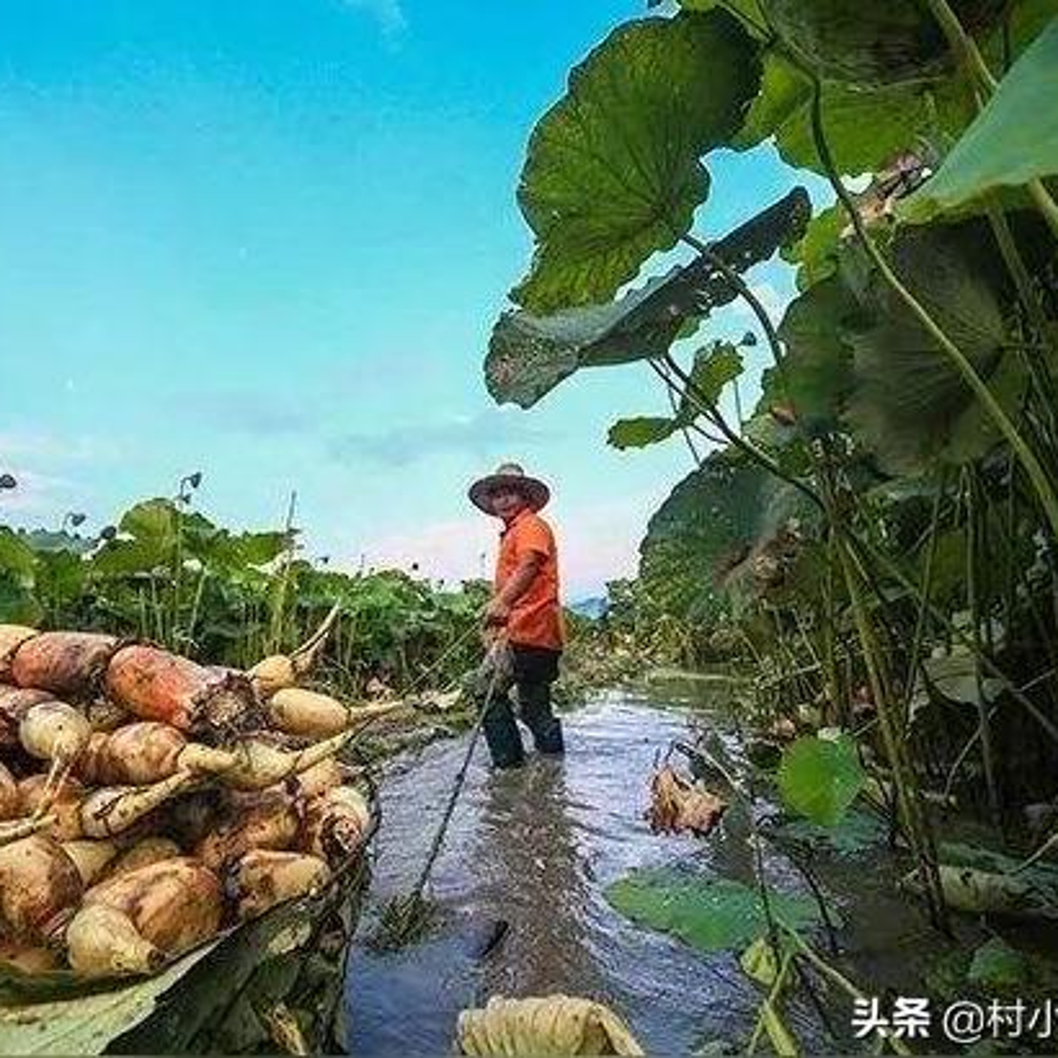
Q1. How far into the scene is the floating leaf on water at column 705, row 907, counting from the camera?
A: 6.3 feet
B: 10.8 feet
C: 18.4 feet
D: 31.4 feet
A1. A

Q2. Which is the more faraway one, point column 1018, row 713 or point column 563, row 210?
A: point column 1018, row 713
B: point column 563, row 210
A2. A

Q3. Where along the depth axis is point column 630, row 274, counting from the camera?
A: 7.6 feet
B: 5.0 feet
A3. A

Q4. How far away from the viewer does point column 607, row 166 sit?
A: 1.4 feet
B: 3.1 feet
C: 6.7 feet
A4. C

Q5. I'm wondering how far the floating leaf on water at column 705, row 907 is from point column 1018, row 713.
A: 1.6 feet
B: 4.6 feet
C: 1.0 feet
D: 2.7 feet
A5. B

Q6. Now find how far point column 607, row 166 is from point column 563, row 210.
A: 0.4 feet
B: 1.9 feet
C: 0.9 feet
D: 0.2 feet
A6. A

